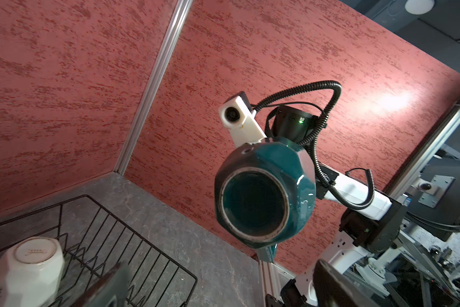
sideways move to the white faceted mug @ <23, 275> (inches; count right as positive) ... -10.6
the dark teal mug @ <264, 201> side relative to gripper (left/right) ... right
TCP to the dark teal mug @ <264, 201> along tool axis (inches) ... 1.5
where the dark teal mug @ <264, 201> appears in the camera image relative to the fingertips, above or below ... above
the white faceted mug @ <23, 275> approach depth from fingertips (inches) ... 4.2
